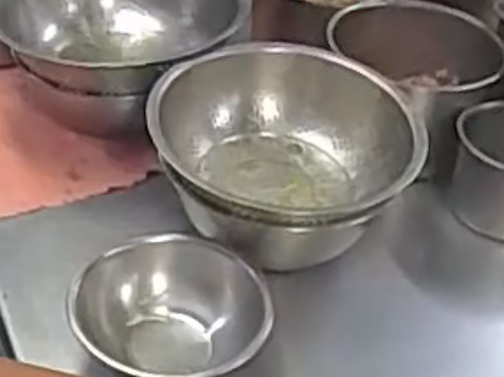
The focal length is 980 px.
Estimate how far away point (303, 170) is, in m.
0.801
